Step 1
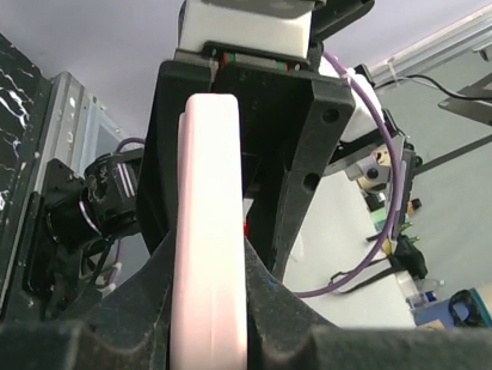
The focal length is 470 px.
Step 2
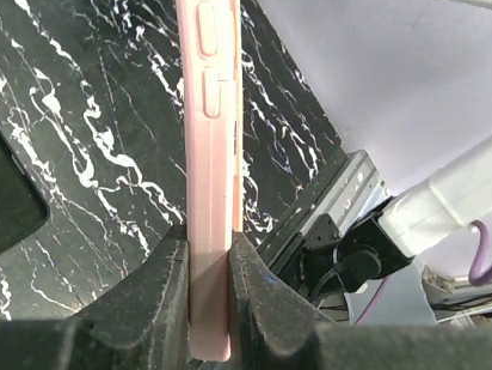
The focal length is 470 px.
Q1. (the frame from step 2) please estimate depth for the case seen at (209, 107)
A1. Roughly 11.2 centimeters.

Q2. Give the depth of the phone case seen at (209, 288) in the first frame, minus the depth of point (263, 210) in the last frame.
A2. -51.3 centimeters.

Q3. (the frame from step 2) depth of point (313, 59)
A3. Roughly 75.8 centimeters.

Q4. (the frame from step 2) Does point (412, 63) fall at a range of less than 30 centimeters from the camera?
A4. No.

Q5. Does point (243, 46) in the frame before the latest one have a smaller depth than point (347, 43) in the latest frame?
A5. Yes.

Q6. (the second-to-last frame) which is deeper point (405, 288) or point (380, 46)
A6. Point (405, 288).

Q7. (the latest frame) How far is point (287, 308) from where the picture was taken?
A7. Roughly 8.6 centimeters.

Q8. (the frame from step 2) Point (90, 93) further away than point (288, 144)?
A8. No.

